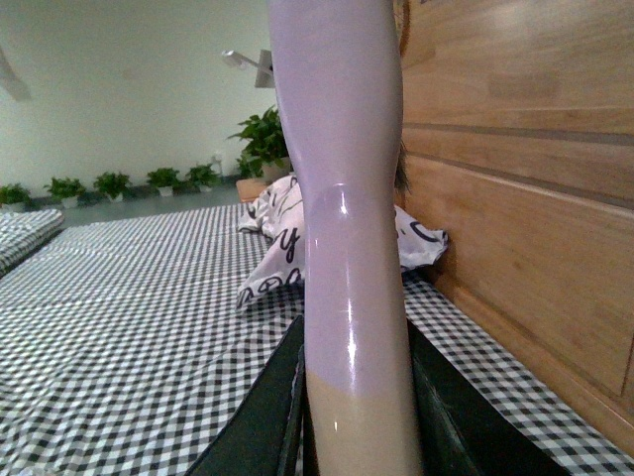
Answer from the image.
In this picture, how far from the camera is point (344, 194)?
98 mm.

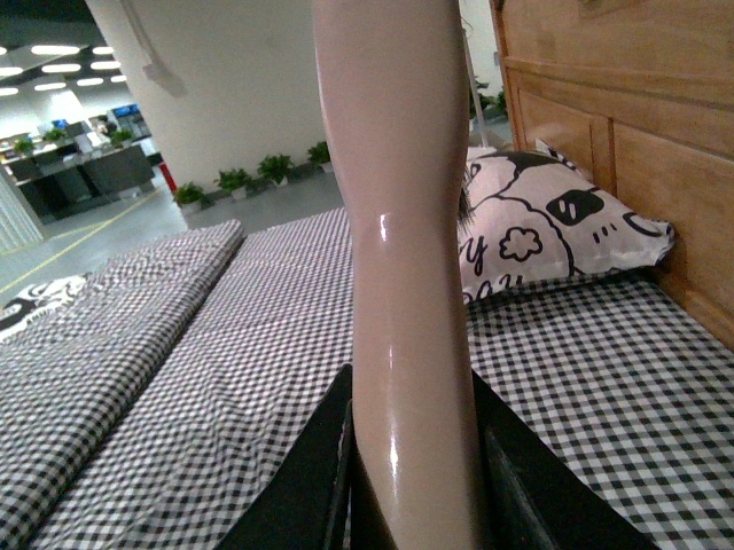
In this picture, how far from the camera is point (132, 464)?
749 mm.

